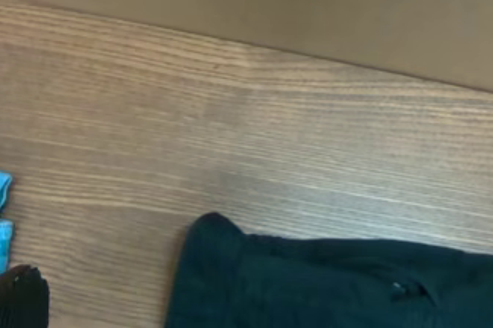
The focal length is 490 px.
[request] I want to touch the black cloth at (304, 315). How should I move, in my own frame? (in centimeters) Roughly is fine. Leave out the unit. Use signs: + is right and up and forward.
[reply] (2, -22, 19)
